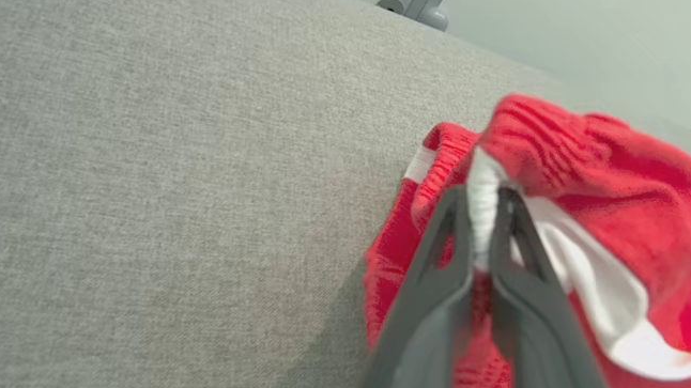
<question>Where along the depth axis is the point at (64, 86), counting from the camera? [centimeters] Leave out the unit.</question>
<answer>21.2</answer>
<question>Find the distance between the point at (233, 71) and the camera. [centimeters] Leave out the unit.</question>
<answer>25.2</answer>
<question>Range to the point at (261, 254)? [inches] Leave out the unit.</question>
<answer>7.8</answer>
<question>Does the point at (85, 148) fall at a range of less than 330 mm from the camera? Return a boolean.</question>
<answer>True</answer>
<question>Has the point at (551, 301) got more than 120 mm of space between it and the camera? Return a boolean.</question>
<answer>False</answer>
